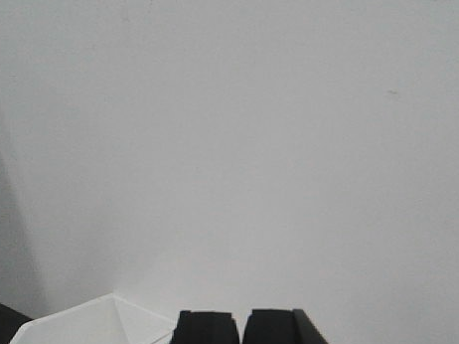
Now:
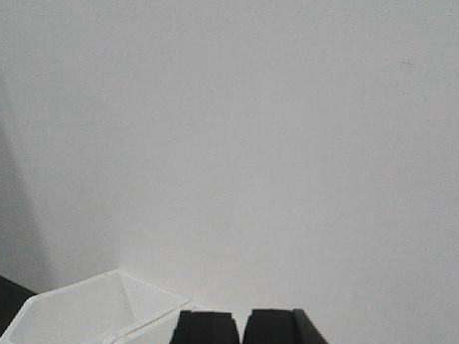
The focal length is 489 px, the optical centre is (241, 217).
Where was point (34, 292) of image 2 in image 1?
[28, 318]
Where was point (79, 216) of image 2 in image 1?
[74, 240]
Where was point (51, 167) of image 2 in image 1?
[46, 192]
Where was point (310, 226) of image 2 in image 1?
[302, 250]
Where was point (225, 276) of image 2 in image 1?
[218, 301]
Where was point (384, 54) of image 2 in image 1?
[372, 84]
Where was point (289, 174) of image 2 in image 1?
[281, 199]
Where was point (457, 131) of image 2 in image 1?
[444, 158]
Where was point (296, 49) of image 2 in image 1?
[287, 78]
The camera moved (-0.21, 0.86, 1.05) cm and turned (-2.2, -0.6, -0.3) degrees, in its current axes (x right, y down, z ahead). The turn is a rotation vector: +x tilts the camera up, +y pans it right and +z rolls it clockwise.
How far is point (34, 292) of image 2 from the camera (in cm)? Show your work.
Same point in image 1: (28, 318)
Lens distortion: small
Corrected for the turn = (28, 318) rotated by (2.2, 0.6, 0.3) degrees = (35, 297)
Parallax in y = 297 − 292 = 5 px, too small to triangulate
Depth by eye ≈ 97.8 cm
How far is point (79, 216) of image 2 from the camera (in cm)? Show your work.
Same point in image 1: (74, 240)
Lens distortion: small
Corrected for the turn = (74, 240) rotated by (2.2, 0.6, 0.3) degrees = (80, 220)
Parallax in y = 220 − 216 = 4 px, too small to triangulate
Depth by eye ≈ 89.5 cm
